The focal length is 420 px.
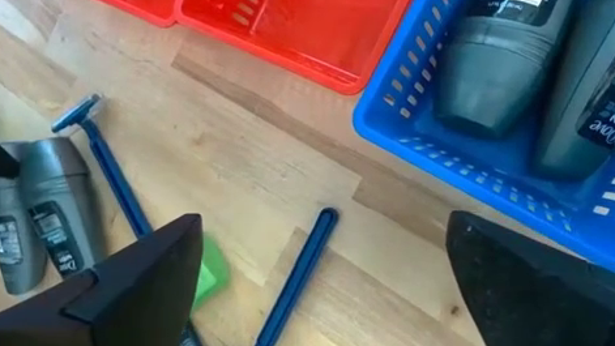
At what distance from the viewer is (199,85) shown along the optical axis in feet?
0.92

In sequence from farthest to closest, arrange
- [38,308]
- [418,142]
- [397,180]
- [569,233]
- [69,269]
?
1. [69,269]
2. [397,180]
3. [418,142]
4. [569,233]
5. [38,308]

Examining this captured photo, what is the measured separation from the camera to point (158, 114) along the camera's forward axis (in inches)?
11.48

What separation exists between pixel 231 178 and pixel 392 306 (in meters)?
0.12

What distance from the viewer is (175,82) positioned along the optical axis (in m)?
0.29

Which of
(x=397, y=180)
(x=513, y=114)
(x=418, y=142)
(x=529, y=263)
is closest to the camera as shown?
(x=529, y=263)

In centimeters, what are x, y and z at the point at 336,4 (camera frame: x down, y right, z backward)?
(-9.8, 1.6, -24.5)

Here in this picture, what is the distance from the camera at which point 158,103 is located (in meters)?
0.29

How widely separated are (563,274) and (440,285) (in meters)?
0.15

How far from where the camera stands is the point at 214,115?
0.27 meters

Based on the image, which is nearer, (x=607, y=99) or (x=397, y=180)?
(x=607, y=99)

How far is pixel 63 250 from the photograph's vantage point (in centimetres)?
27.7

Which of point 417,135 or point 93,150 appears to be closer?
point 417,135

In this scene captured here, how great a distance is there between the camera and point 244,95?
26.7 cm

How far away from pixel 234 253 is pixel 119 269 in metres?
0.19

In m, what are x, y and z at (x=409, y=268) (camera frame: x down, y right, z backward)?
(0.050, 0.053, -0.224)

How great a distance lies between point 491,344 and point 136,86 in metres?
0.28

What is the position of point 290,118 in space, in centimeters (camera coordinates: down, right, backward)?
(-3.3, -1.1, -25.4)

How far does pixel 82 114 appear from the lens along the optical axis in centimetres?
30.5

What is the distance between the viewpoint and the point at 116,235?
0.30m

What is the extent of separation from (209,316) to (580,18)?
0.25 metres

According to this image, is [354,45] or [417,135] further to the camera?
[354,45]

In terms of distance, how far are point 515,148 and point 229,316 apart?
187mm
